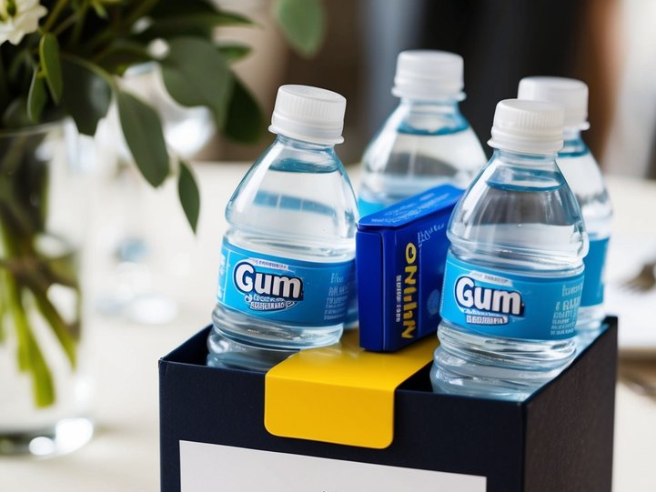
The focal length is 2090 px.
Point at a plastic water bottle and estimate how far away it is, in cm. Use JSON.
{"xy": [513, 264], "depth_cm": 88.0}
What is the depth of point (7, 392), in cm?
112.0
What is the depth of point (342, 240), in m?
0.911
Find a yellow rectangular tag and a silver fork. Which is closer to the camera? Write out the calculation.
Yellow rectangular tag: at (339, 392), depth ≈ 86.0 cm
Silver fork: at (651, 266), depth ≈ 134.8 cm
Compare the depths: 86.0 < 134.8
Answer: yellow rectangular tag
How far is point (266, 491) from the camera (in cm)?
88.9
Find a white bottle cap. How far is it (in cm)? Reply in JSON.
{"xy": [528, 127], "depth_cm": 86.9}
